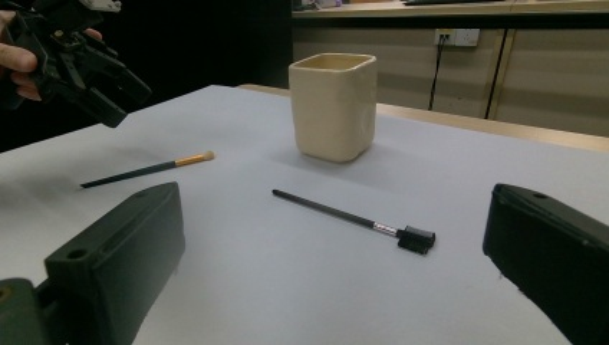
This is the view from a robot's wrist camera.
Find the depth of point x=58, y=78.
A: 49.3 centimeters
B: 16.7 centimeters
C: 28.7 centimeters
C
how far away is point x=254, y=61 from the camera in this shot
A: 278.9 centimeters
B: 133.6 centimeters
B
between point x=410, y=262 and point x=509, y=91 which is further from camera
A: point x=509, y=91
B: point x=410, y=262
A
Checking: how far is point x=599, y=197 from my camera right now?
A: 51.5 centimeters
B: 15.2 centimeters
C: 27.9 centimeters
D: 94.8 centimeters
C
